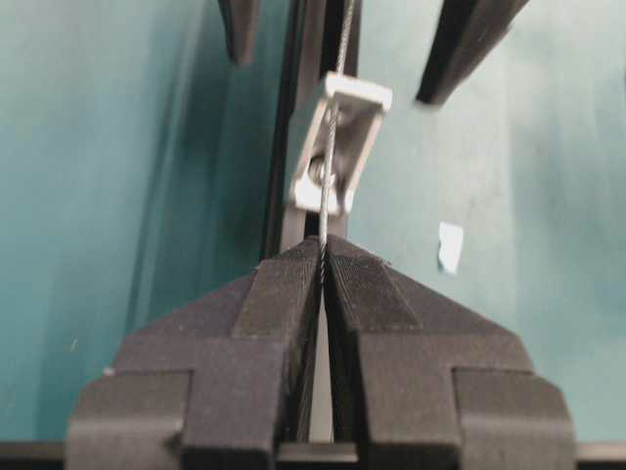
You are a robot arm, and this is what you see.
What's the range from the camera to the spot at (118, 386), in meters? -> approximately 0.062m
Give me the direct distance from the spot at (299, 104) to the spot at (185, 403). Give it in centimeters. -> approximately 13.9cm
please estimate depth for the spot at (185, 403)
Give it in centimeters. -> approximately 6.0cm
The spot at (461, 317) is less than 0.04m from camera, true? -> no
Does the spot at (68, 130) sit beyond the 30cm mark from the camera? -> no
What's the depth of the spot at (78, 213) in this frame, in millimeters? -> approximately 190mm
